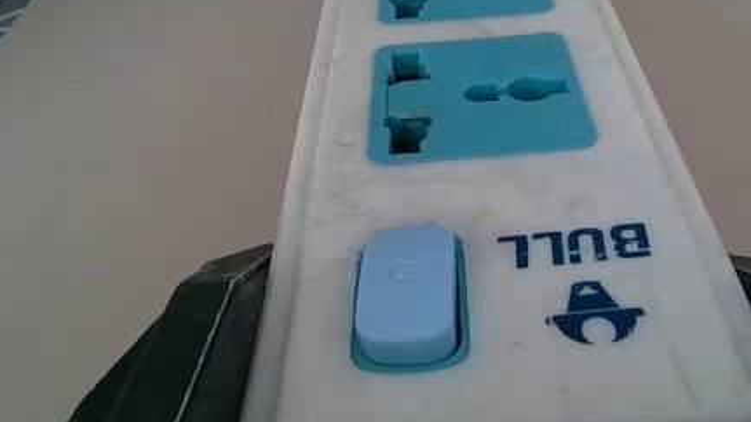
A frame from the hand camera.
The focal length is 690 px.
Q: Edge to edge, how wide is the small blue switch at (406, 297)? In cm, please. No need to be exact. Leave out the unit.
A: 1
